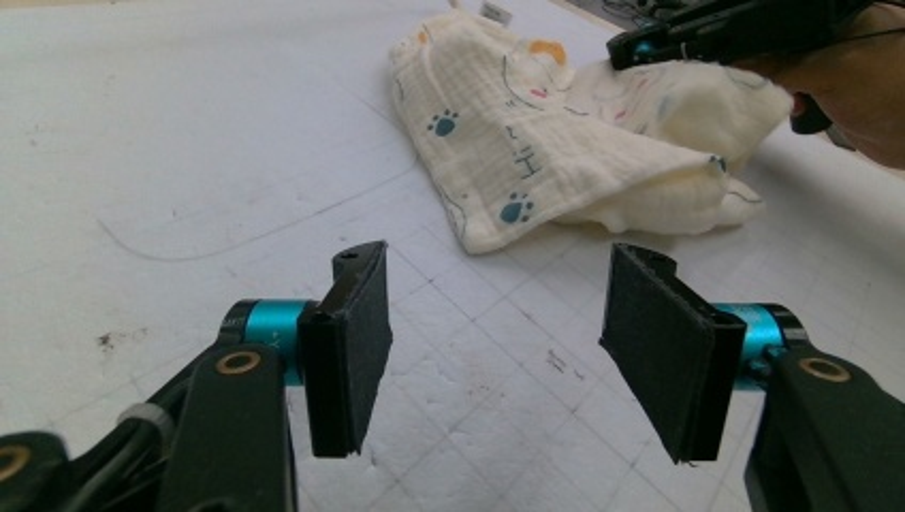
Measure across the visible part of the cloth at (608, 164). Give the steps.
Real span ≈ 20.9 cm
Edges: (400, 115), (760, 200)
Span in the image = √((760 - 400)² + (200 - 115)²) = 370 px
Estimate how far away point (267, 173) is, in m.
0.21
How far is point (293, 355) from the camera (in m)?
0.08
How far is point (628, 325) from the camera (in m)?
0.10
